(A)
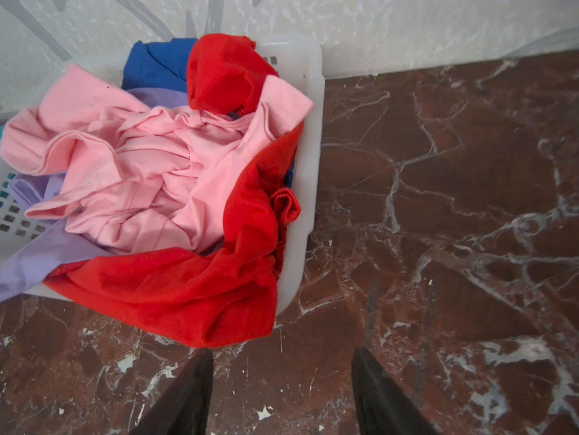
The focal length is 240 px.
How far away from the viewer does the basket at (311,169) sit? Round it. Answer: 19 cm
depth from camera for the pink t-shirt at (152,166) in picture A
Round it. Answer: 21 cm
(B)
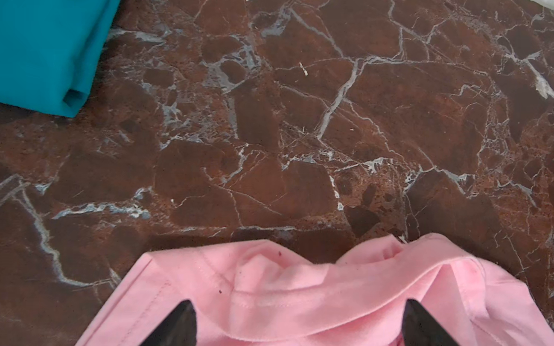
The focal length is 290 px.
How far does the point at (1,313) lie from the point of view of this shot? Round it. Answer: 19 cm
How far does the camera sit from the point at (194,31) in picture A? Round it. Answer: 35 cm
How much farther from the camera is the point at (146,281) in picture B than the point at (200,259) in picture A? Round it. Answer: 4 cm
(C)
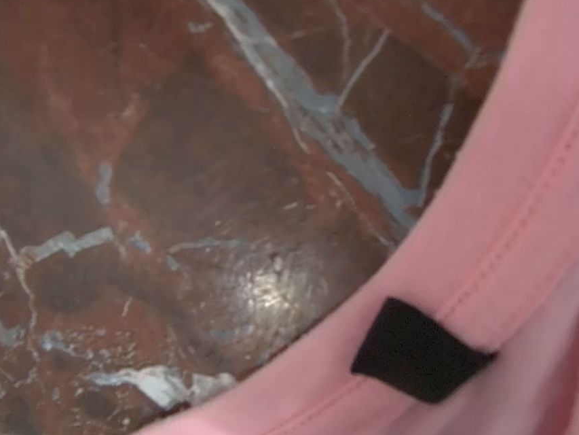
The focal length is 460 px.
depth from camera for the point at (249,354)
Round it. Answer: 10 cm
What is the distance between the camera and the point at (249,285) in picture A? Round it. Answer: 15 cm
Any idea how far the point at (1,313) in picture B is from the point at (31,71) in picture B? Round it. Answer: 13 cm
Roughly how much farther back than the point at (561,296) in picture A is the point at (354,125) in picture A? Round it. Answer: 10 cm
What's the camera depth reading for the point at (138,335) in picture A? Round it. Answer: 26 cm
